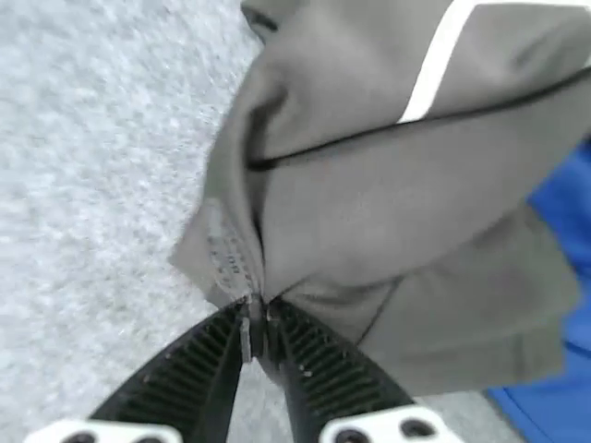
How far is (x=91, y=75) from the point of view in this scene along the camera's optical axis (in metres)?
0.17

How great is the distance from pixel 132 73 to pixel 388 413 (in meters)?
0.15

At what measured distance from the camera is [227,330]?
0.11 metres

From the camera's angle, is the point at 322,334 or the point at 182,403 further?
the point at 322,334

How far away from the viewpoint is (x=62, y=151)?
172mm

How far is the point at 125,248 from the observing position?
7.03 inches

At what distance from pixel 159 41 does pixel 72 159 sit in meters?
0.06

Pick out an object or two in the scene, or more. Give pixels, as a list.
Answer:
- dark grey shirt [388, 212]
- blue shirt [554, 406]

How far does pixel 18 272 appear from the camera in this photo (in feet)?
0.60

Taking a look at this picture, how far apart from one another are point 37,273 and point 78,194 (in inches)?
1.59

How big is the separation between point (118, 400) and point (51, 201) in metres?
0.12

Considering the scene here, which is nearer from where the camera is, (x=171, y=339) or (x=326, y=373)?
(x=326, y=373)

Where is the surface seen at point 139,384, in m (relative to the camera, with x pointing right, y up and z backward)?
(-0.029, -0.034, -0.085)

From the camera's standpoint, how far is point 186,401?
0.270 ft

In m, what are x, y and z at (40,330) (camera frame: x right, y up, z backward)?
(-0.108, -0.050, -0.186)

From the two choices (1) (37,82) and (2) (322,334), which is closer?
(2) (322,334)

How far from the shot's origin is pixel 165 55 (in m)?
0.17

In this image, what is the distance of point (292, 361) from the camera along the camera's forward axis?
0.10 metres
